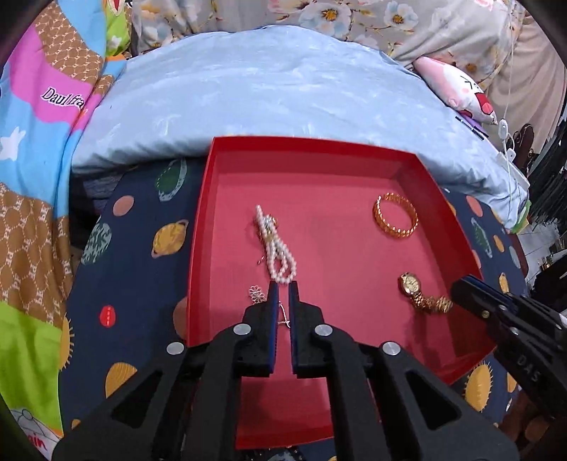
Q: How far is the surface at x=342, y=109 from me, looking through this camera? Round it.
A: About 29 cm
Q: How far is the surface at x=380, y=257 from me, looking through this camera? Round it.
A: About 20 cm
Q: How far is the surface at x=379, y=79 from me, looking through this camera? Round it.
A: About 50 cm
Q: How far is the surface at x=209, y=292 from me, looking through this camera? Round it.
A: About 16 cm
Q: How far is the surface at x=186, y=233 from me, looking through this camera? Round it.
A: About 19 cm
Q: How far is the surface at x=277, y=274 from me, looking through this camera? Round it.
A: About 17 cm
